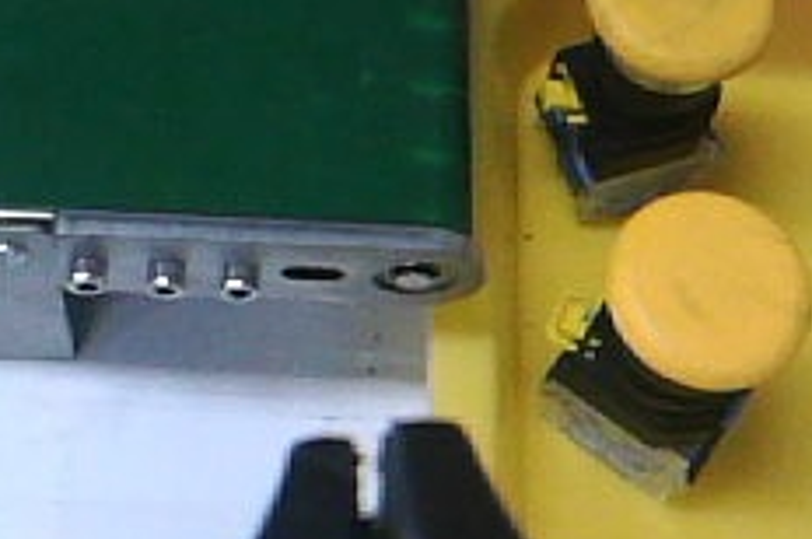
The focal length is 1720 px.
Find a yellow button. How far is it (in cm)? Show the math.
Position in the image: (708, 292)
Edge pixels: (633, 217), (781, 365)
Apparent size = sqrt((781 - 633)^2 + (365 - 217)^2) = 209 px
Real size: about 3.7 cm
Depth = focal length * real size / apparent size = 1720 * 3.7 / 209 = 30.4 cm
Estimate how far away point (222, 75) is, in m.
0.333
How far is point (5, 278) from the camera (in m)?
0.334
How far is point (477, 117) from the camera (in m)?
0.363
